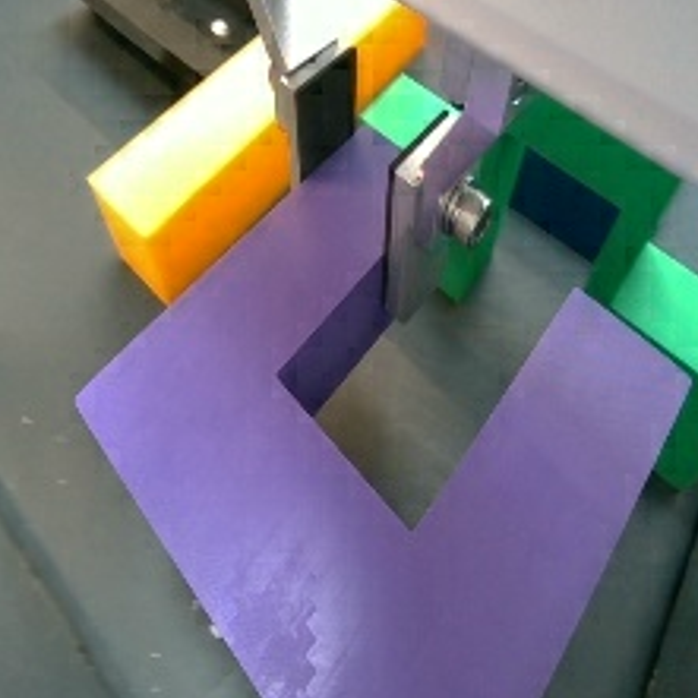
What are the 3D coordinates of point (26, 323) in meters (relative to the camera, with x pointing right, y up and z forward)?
(-0.142, 0.008, 0.212)

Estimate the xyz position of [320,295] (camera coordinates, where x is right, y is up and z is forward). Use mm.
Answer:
(-8, 11, 132)

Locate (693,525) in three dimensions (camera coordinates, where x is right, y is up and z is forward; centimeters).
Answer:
(12.7, -4.9, 18.3)

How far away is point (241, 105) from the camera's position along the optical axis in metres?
0.218

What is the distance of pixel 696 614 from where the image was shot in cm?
16.1

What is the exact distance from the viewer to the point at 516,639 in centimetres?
9.5

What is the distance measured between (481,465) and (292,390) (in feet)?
0.165

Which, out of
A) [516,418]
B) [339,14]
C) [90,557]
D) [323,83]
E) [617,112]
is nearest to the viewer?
[617,112]

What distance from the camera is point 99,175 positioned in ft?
0.651

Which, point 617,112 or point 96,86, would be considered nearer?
point 617,112

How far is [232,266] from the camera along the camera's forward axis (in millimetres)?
137

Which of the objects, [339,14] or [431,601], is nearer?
[431,601]

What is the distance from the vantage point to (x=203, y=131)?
0.210 meters

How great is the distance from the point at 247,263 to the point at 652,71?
0.102 m

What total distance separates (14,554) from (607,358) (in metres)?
0.189

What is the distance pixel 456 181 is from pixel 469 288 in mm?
105

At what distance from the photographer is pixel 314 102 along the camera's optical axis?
0.139 metres

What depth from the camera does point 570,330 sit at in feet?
0.416

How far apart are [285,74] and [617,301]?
122mm

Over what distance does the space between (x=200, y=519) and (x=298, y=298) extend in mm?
50

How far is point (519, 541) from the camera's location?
0.338 feet

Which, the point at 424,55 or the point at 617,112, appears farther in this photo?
the point at 424,55

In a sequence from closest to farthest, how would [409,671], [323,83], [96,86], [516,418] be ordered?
[409,671] < [516,418] < [323,83] < [96,86]
